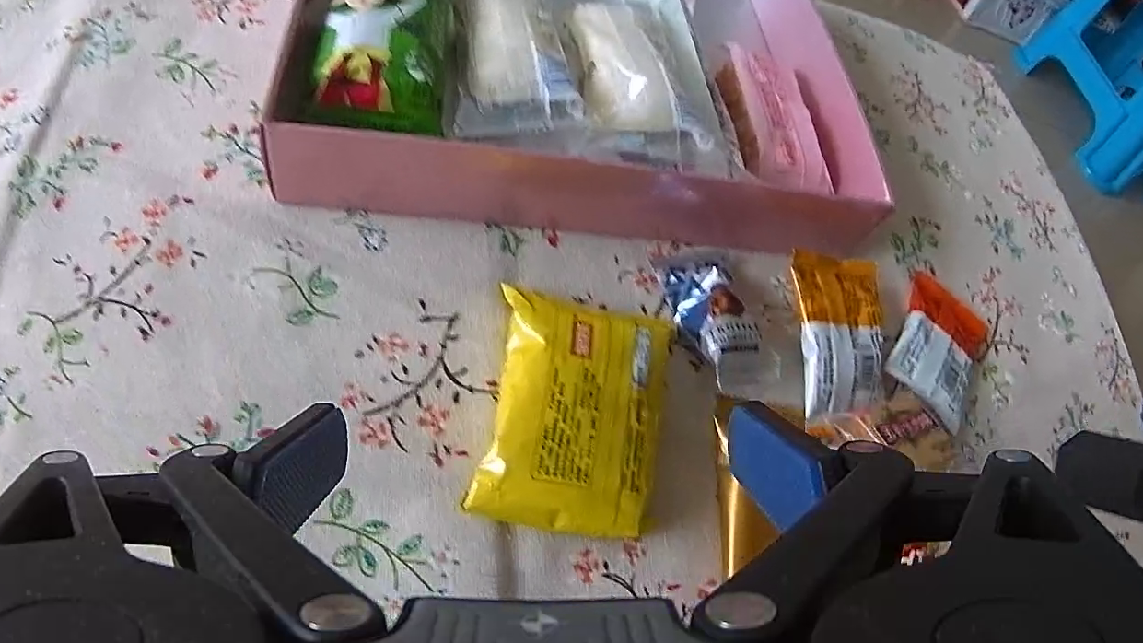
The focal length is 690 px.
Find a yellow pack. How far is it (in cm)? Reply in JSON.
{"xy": [570, 460], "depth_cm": 20.1}
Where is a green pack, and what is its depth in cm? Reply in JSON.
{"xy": [381, 60], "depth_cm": 23.1}
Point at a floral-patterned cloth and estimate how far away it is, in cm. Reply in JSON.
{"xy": [53, 247], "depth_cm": 21.3}
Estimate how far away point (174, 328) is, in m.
0.211
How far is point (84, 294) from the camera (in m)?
0.208
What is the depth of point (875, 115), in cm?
36.0
